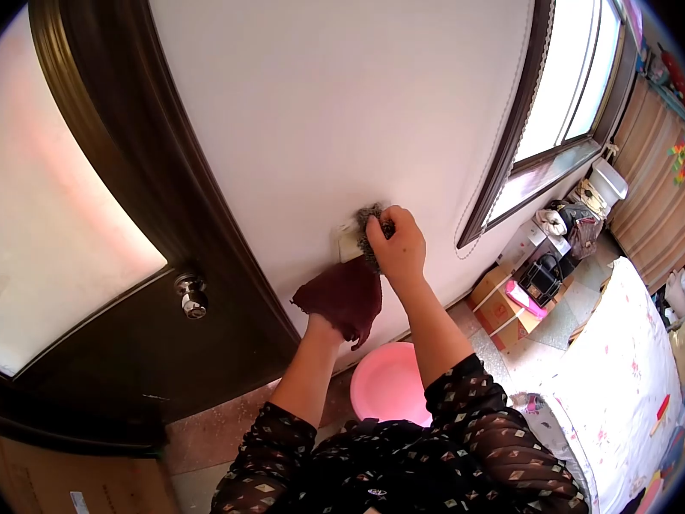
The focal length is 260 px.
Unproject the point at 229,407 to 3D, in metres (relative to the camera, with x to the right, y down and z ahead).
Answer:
(-0.568, 0.764, 1.089)

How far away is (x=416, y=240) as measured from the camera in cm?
32.8

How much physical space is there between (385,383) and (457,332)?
26.21 inches

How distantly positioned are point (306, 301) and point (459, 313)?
1.243 metres

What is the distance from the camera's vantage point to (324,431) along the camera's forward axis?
1055 mm

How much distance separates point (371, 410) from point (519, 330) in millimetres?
791

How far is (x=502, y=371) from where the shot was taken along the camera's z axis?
44.61 inches

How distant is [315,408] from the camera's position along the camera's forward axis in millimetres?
312

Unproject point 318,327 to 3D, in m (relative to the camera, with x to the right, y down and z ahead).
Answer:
(-0.033, 0.096, 0.351)

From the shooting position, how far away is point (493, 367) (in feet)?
3.761

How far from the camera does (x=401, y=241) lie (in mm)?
331

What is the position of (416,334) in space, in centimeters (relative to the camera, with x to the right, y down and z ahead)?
(9.3, 9.5, 31.0)

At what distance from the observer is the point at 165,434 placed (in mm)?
927

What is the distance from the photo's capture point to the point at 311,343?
342 mm

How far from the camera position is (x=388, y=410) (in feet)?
2.777

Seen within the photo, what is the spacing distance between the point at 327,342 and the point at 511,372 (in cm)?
133.2
